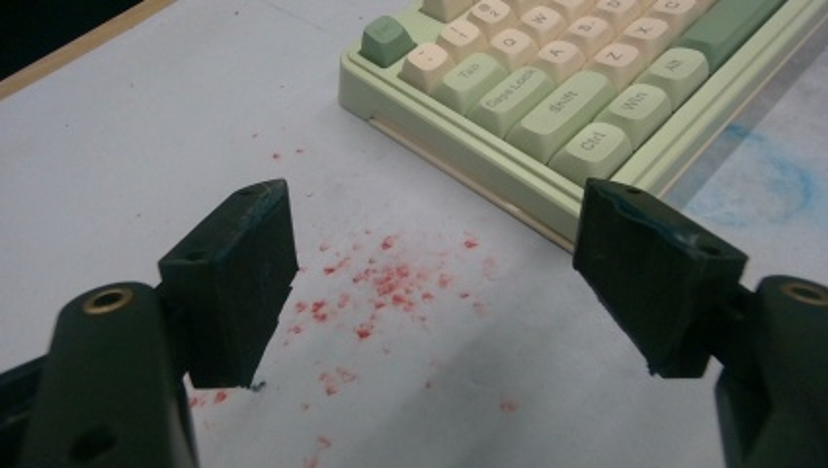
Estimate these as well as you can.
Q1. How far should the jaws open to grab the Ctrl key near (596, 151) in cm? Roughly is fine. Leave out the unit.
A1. 2

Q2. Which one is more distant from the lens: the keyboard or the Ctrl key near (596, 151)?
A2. keyboard

